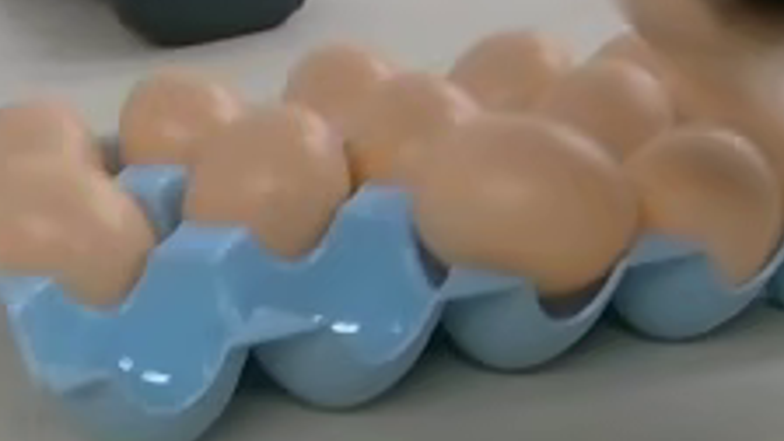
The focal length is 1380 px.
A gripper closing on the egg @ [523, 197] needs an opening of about 0.049 m.
